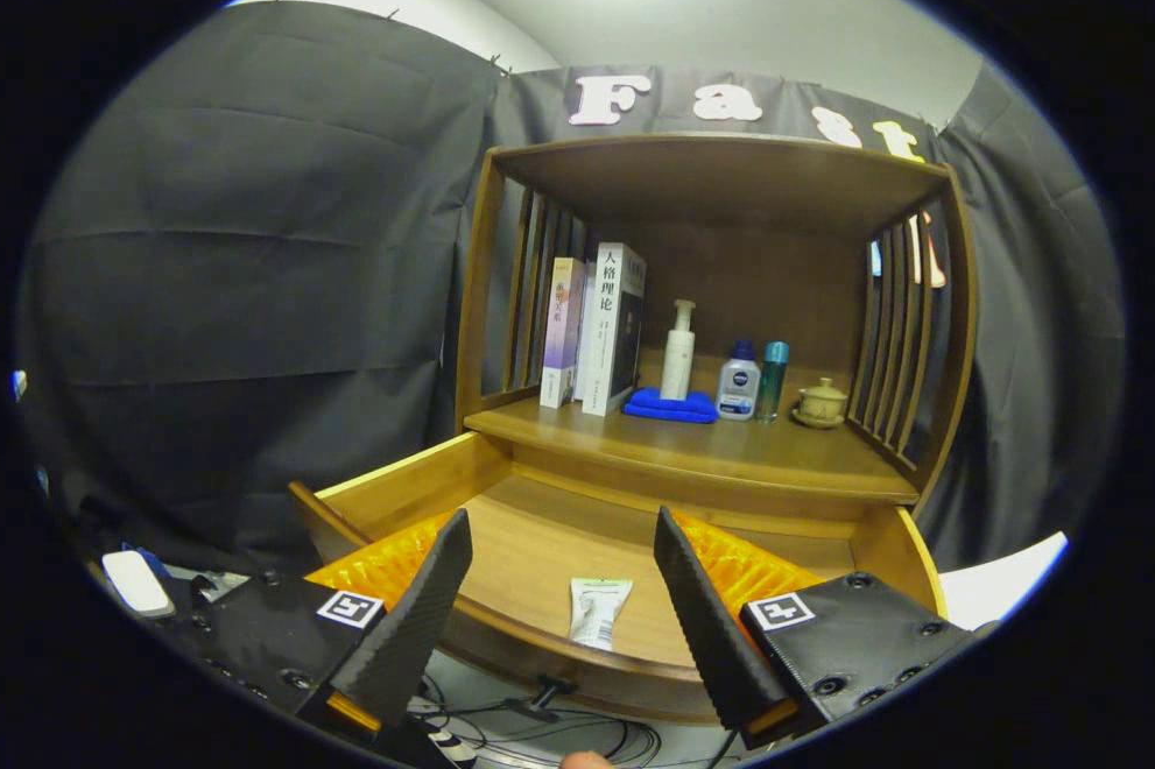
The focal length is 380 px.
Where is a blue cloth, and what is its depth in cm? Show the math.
Position in the image: (691, 409)
Edges: (628, 401), (715, 408)
Size in the image = √((715 - 628)² + (408 - 401)²) = 87 px
Physical size ≈ 12.8 cm
Depth = focal length × physical size / size in the image = 380 × 12.8 / 87 = 55.9 cm
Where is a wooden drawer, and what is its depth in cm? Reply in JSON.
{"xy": [562, 508], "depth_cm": 45.9}
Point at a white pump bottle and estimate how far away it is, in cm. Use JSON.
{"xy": [682, 339], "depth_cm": 57.5}
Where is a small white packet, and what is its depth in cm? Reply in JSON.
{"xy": [598, 595], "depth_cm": 28.0}
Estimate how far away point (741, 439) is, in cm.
45.2
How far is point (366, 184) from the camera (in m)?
0.78
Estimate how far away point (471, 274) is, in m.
0.43
